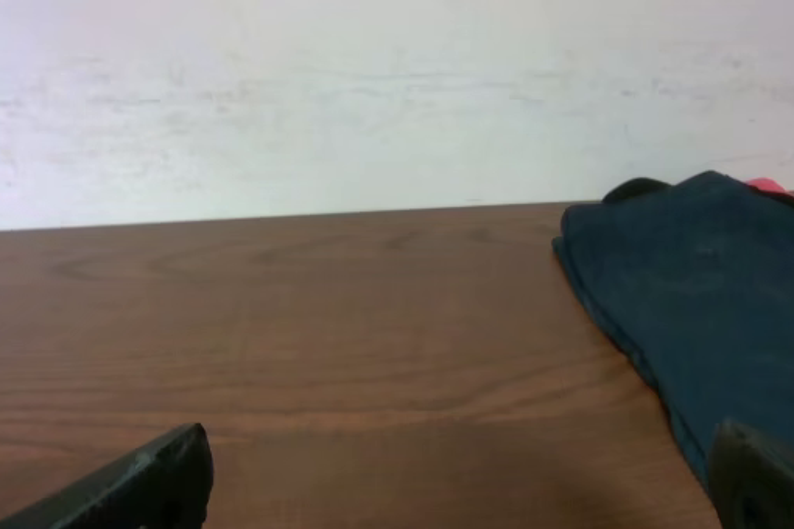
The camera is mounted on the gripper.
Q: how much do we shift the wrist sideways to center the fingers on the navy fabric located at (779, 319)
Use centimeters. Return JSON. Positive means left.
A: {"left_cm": -23.7}
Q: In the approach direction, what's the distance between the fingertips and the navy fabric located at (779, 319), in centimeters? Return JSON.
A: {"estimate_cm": 25.4}
